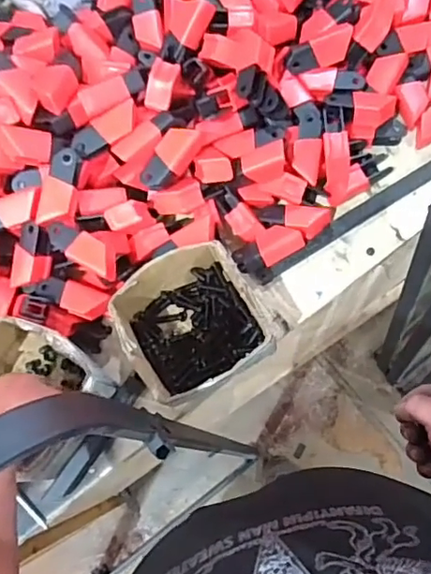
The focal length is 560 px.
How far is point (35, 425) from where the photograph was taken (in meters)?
0.378

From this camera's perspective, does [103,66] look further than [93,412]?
Yes

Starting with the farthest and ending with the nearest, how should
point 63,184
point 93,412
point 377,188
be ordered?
1. point 377,188
2. point 63,184
3. point 93,412

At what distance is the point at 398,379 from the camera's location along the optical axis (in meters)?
1.271

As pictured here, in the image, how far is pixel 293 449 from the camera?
4.512 ft

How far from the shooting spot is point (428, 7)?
742 millimetres

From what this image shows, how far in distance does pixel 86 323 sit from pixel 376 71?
0.483 meters

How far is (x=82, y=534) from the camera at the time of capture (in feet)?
4.623

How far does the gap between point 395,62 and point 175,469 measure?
104.6 cm

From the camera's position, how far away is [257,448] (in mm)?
1383

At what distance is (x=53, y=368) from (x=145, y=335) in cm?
11.6

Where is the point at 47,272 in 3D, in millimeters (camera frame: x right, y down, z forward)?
(-190, -13, 674)

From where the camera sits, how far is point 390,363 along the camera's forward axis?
129.6 centimetres

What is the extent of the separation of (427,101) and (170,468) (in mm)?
1031

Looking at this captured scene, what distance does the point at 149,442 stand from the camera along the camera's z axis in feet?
1.677

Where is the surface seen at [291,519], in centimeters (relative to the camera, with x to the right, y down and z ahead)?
(4.9, 15.0, 34.2)

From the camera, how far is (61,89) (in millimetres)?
660

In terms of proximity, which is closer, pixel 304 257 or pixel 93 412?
pixel 93 412

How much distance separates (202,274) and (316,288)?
140 millimetres

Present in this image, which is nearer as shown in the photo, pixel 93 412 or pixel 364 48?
pixel 93 412

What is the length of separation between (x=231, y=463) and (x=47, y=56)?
0.987m

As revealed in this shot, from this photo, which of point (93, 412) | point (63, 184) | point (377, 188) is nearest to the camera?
point (93, 412)

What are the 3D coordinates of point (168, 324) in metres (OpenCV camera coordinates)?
(-0.055, 0.048, 0.686)
